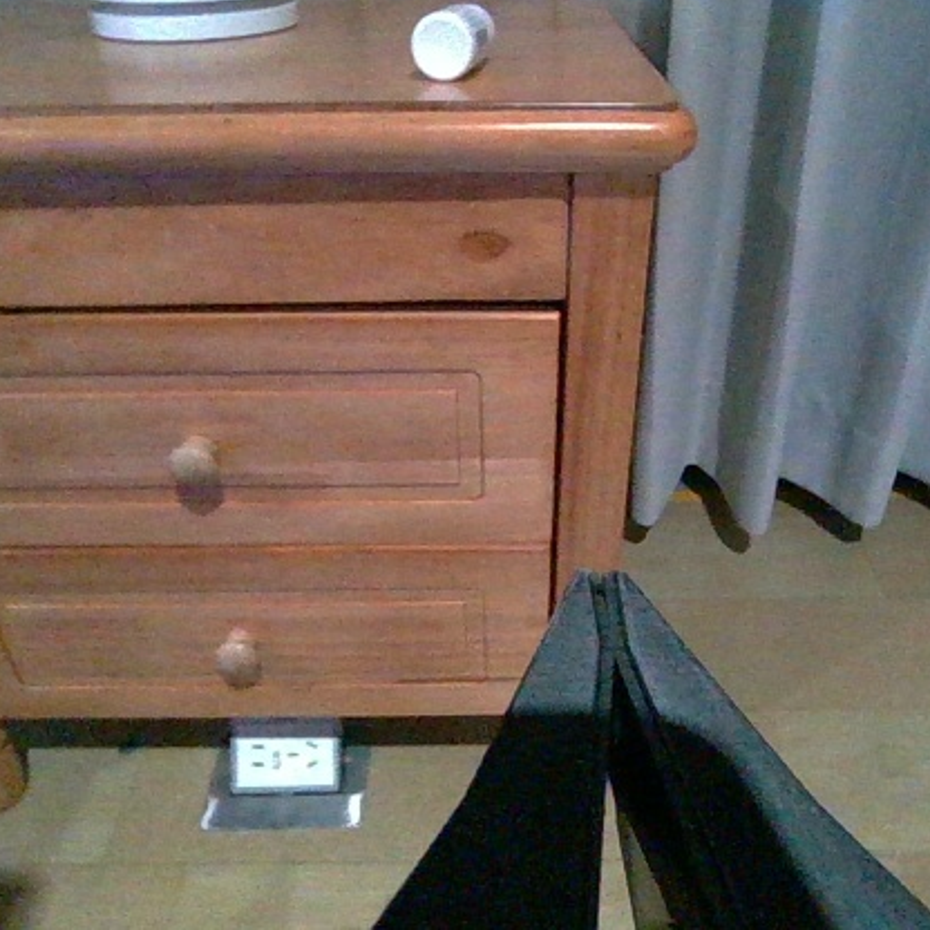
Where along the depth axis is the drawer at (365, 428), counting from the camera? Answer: Around 47.3 centimetres.
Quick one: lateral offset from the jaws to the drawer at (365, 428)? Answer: Left: 9.2 centimetres.
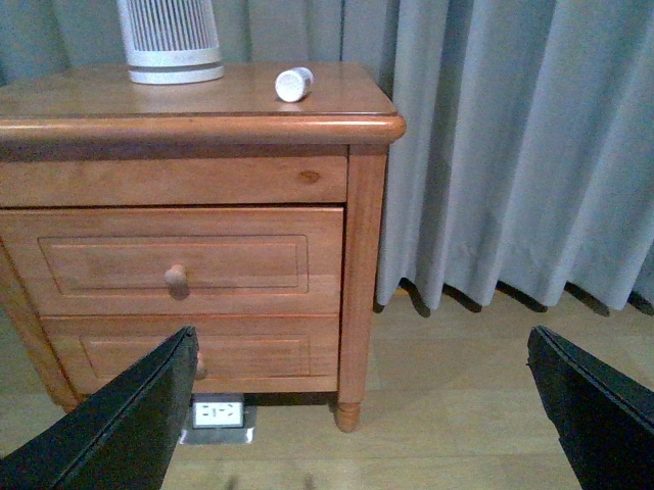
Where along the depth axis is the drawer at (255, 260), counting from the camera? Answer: Around 47.3 centimetres.
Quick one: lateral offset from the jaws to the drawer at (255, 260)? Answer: Left: 9.2 centimetres.
